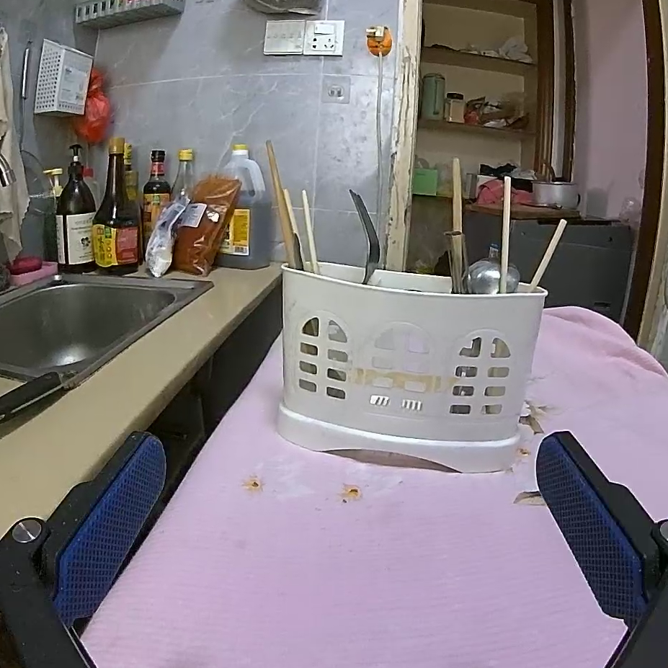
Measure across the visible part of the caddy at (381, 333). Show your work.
Actual size: about 17.5 cm
Edge pixels: (282, 316), (532, 361)
Size in the image = sqrt((532 - 282)^2 + (361 - 316)^2) = 254 px
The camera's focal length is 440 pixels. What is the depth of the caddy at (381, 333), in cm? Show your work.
Depth = focal length * actual size / size in the image = 440 * 17.5 / 254 = 30.3 cm
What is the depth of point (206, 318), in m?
0.57
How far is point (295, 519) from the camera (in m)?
0.24
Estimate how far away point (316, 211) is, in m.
0.93
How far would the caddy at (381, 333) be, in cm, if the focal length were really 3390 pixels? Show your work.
Depth = focal length * actual size / size in the image = 3390 * 17.5 / 254 = 233.6 cm
